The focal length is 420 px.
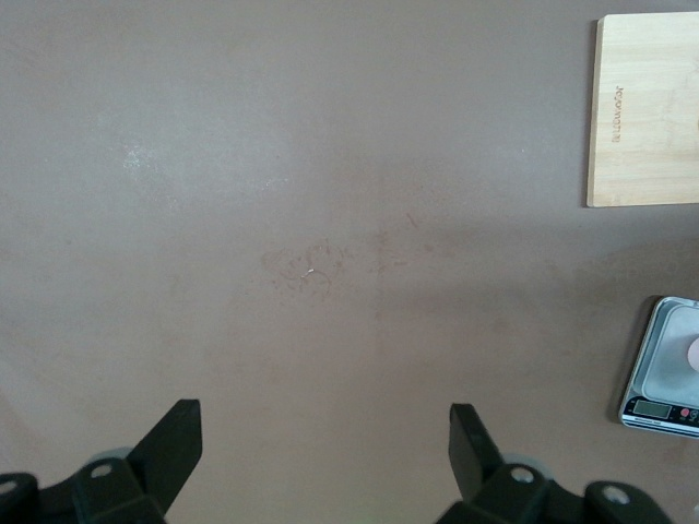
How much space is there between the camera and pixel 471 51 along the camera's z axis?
54.2 centimetres

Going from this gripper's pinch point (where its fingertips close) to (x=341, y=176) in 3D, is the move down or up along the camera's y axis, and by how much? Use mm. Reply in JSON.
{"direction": "up", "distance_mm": 183}

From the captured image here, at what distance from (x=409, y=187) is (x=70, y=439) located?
0.616 meters

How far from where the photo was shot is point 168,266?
58.0cm

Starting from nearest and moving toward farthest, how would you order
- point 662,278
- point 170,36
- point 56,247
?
point 170,36 → point 56,247 → point 662,278

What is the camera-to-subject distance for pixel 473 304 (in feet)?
1.982

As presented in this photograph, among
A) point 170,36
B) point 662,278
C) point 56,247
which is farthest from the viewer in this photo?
point 662,278

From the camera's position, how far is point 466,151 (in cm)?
56.5

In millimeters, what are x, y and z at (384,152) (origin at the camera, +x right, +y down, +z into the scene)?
(42, -152, 562)

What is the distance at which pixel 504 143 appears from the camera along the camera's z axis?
56.5 cm

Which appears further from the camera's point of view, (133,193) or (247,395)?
(247,395)

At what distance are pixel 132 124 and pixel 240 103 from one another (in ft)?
0.470

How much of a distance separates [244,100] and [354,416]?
468 millimetres

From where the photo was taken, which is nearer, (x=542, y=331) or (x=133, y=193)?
(x=133, y=193)

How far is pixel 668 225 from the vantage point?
0.593m

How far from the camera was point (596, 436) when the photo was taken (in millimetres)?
649

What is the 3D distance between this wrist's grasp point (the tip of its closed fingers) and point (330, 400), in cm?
47.9

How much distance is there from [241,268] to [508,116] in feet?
1.353

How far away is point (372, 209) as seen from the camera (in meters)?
0.575

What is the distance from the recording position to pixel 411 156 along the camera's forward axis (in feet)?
1.850

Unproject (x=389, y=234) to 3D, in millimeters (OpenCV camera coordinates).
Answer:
(50, -45, 582)

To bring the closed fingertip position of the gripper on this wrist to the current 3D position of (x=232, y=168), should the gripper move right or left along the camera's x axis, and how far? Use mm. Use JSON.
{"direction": "left", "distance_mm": 149}

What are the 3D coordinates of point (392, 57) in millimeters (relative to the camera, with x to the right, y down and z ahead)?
(51, -269, 541)

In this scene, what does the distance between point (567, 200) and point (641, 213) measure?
110 millimetres

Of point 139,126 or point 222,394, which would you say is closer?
point 139,126

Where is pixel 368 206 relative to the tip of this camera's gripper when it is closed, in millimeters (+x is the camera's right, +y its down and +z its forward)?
(32, -143, 410)

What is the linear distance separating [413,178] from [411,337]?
0.738ft
